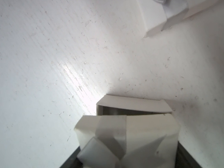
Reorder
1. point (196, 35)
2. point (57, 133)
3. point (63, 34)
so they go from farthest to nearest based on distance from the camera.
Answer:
point (57, 133) → point (63, 34) → point (196, 35)

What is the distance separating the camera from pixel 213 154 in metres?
0.13

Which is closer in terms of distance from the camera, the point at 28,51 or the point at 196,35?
the point at 196,35

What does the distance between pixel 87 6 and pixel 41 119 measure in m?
0.14

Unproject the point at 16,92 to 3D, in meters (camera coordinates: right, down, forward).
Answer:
(-0.116, 0.009, 0.167)

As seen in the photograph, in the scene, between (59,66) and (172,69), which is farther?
(59,66)

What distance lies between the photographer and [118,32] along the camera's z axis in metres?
0.13

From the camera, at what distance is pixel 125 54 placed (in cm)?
13.2

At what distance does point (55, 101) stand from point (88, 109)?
44 mm

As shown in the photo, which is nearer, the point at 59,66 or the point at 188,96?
the point at 188,96

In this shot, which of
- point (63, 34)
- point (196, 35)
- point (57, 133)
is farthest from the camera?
point (57, 133)

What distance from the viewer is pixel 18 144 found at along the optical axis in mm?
178

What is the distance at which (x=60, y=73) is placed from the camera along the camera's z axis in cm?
15.2

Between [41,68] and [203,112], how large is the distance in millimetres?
201

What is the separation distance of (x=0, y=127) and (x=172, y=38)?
0.24 metres

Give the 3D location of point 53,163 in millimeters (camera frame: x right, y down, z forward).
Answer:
(-75, 98, 172)

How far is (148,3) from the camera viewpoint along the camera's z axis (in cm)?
8.7

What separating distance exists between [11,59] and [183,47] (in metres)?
0.20

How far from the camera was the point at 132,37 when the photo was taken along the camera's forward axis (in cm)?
12.8

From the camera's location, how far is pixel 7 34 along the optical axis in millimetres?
158

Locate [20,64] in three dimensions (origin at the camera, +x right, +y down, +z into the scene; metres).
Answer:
(-0.109, -0.023, 0.161)

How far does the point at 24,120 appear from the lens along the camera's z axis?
0.562 ft

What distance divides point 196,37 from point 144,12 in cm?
7.1
